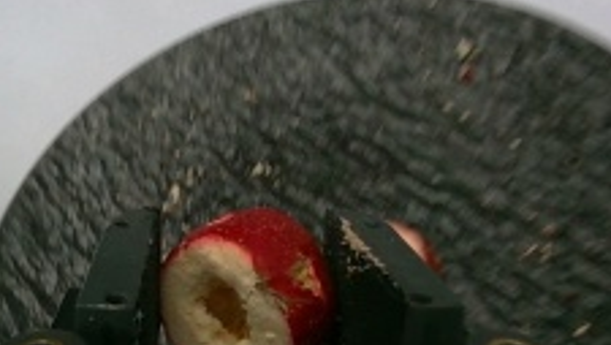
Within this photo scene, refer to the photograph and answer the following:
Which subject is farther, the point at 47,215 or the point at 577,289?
the point at 47,215

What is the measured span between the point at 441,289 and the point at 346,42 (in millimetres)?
155

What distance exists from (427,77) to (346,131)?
31mm

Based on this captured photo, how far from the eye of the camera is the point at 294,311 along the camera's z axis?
0.089 m

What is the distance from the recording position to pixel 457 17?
21.0cm

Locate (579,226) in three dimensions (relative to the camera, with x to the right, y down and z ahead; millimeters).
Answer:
(66, 14, 157)

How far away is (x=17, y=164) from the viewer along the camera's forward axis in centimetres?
25.3

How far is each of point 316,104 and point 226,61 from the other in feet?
0.140

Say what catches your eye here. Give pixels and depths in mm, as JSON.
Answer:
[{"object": "cored red fruit", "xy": [245, 300], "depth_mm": 91}]

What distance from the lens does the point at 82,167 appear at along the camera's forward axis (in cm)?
21.2

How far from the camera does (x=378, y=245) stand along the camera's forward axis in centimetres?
8.9

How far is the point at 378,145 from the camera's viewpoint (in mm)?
195

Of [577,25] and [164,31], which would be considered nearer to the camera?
[577,25]

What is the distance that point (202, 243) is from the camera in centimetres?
9.3

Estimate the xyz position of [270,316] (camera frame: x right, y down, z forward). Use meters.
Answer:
(-0.005, 0.022, 0.089)

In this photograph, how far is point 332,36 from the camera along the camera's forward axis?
0.224m

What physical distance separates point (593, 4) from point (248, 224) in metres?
0.183

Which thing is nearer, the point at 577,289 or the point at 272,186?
the point at 577,289
